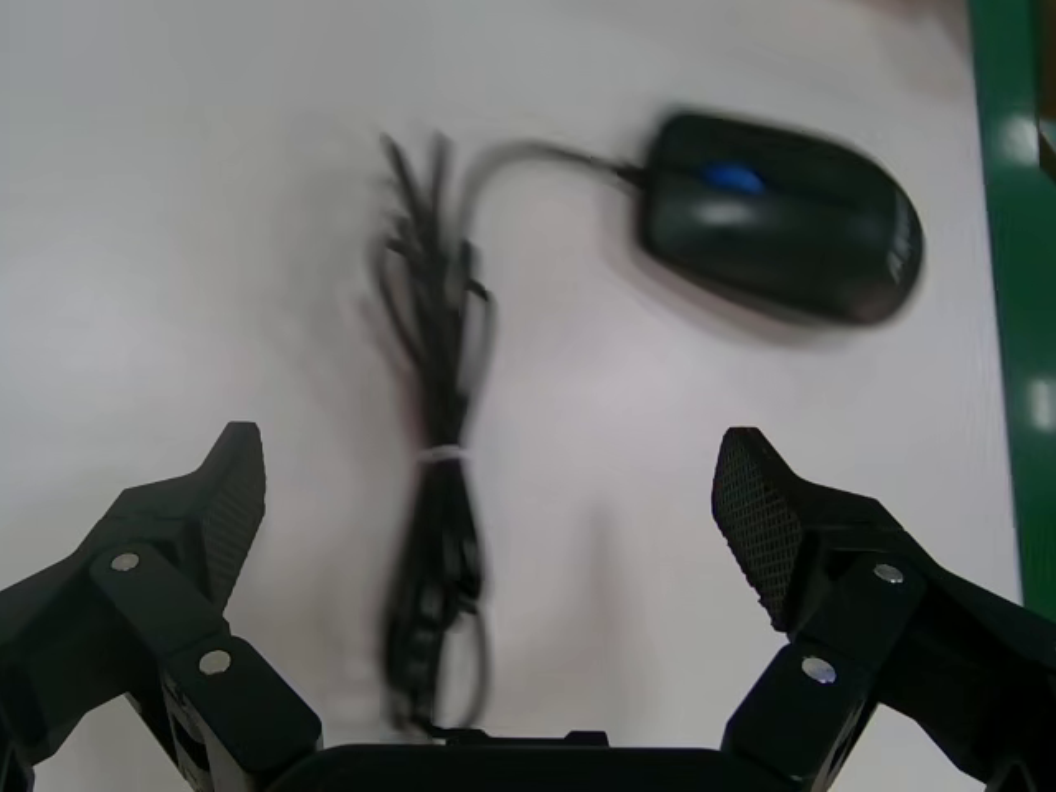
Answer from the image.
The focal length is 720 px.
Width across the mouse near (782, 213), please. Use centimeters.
6.2cm
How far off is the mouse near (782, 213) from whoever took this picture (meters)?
Around 0.238m.
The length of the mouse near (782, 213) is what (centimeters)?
Looks like 10.8cm.
